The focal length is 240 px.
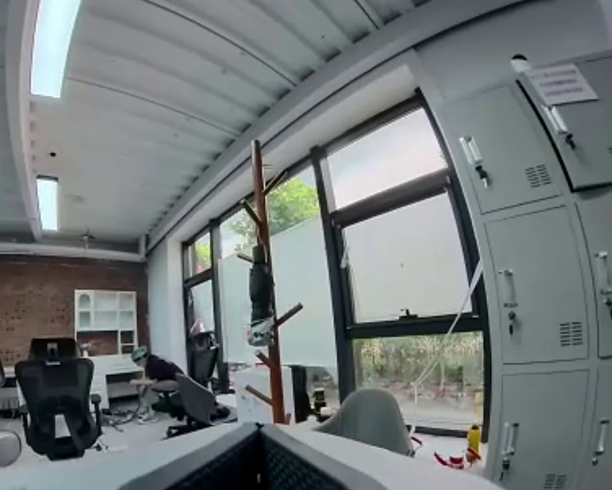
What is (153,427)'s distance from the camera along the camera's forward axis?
6.404 ft

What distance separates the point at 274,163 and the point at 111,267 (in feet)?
10.81

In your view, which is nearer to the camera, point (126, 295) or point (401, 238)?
point (401, 238)

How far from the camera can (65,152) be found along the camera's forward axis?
5.439 ft

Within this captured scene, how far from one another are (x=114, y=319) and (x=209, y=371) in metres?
2.29

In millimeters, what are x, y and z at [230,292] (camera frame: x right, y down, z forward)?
(-855, 518, 2661)

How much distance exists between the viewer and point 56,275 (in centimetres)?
264.8

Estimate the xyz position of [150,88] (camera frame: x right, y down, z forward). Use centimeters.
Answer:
(-106.0, -121.4, 151.9)

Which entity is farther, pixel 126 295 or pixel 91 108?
pixel 126 295

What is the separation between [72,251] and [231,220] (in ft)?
8.72

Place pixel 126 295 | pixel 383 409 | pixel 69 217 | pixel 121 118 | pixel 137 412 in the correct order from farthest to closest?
1. pixel 126 295
2. pixel 69 217
3. pixel 137 412
4. pixel 121 118
5. pixel 383 409

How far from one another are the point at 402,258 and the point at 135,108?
87.56 inches

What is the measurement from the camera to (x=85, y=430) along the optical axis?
905 mm

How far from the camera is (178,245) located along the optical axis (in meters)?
3.50

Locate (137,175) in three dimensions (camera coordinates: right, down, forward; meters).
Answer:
(-1.757, -0.842, 2.318)

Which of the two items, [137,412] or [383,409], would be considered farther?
[137,412]

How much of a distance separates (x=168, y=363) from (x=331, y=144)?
9.973 ft

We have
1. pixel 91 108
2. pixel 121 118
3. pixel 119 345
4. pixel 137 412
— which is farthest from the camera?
pixel 119 345

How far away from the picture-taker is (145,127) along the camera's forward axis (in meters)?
1.81

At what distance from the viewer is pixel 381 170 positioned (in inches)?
70.78

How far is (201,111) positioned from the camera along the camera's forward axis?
187.1 centimetres

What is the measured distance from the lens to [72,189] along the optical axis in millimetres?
2110

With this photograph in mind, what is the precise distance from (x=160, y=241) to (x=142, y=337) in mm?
1674
